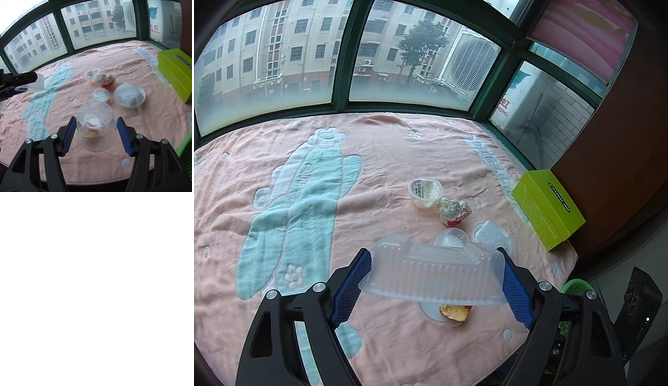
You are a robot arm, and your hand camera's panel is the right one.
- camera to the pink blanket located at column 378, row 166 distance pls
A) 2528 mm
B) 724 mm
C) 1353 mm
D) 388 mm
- D)
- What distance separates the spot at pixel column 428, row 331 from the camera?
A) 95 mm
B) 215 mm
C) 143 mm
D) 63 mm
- B)
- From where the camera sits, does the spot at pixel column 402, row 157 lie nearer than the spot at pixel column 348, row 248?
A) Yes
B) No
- B)
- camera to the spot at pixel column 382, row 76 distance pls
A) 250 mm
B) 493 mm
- B)
